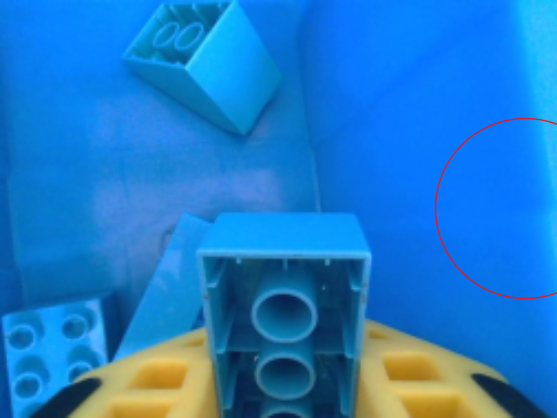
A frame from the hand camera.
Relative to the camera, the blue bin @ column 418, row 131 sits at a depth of 8 centimeters.
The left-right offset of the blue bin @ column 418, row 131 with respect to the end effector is 3 centimeters to the right.
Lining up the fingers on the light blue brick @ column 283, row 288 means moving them 0 centimeters to the left and 3 centimeters up.
